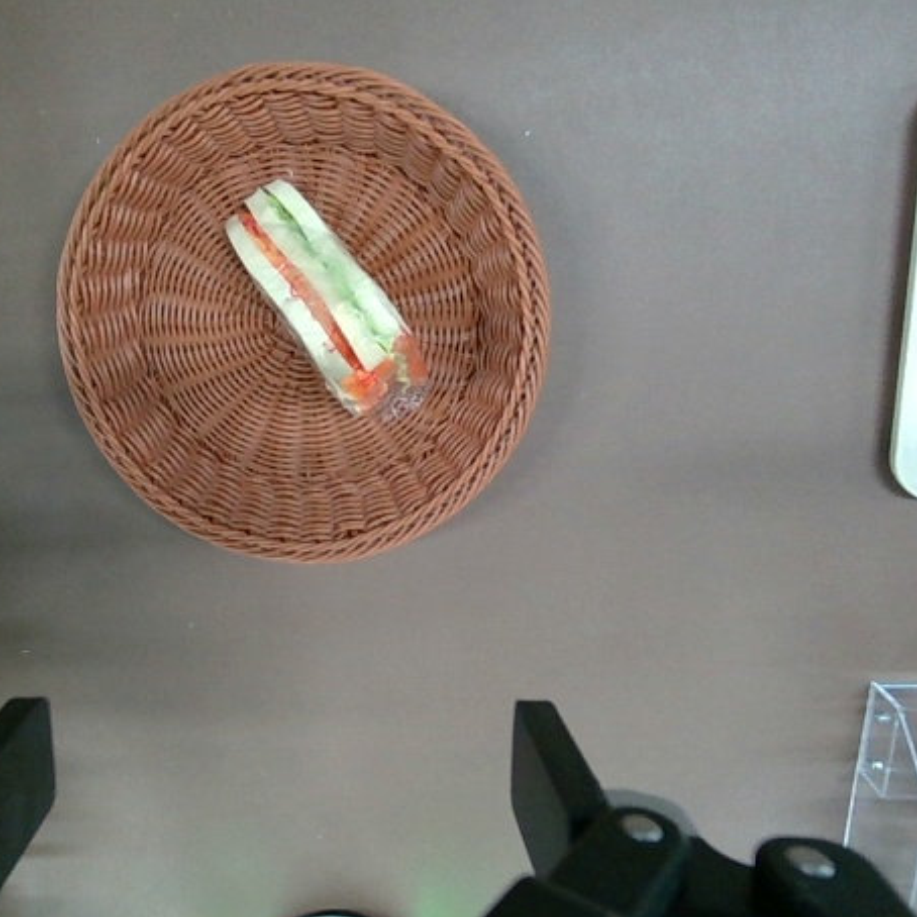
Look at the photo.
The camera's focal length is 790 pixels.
Should the gripper move to the right or to the left in order to pull away from the reddish-brown wicker basket at (160, 370)?
right
left or right: which way does the reddish-brown wicker basket at (160, 370) go to reach the sandwich?
right
If the goal is to close the gap to the reddish-brown wicker basket at (160, 370), should the gripper travel up or down in the image?
up
